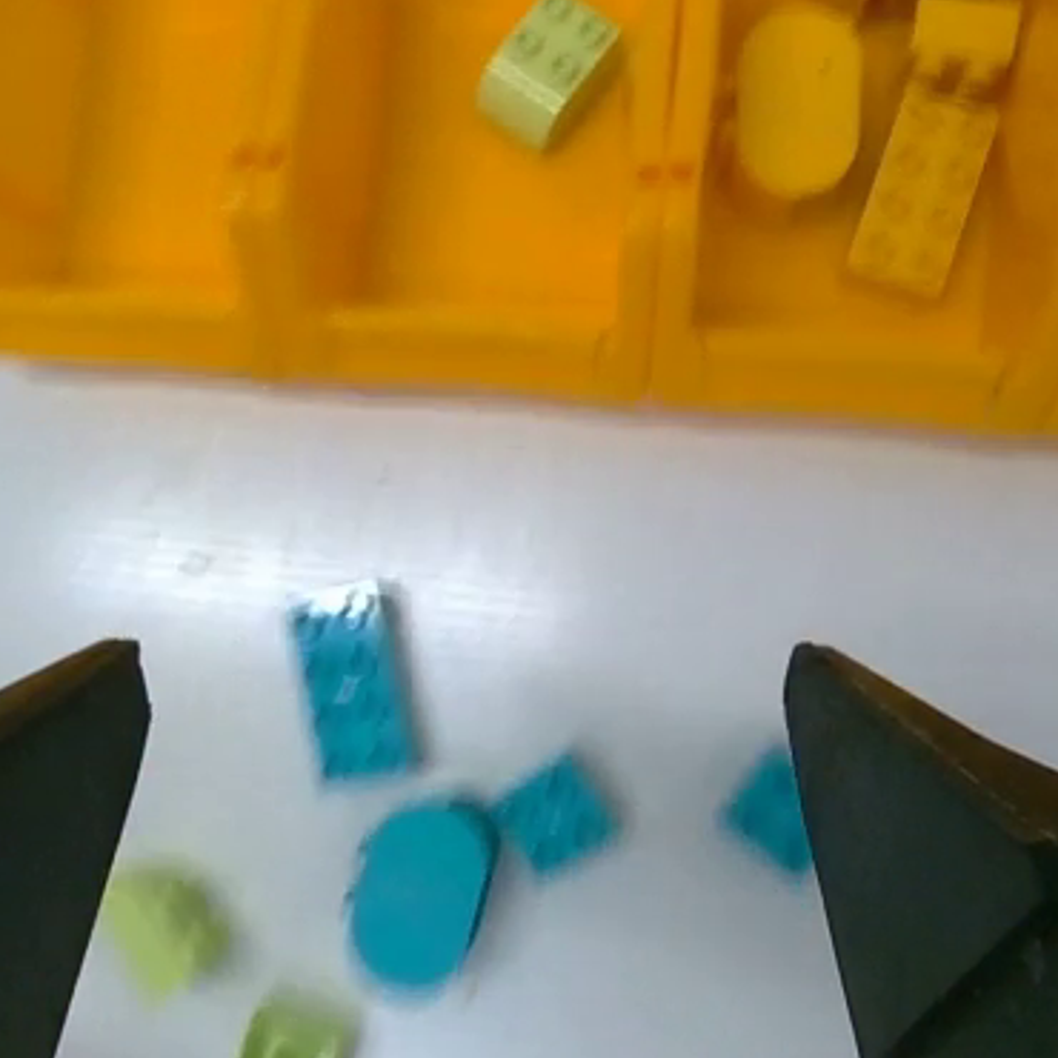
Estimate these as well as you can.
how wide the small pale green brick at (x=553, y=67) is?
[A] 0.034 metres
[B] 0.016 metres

[A] 0.034 metres

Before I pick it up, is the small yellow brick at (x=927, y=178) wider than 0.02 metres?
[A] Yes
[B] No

[A] Yes

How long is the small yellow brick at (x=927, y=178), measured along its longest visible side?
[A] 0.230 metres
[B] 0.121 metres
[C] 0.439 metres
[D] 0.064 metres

[D] 0.064 metres

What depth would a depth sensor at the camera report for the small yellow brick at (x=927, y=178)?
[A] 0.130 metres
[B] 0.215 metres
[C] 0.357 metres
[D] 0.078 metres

[C] 0.357 metres

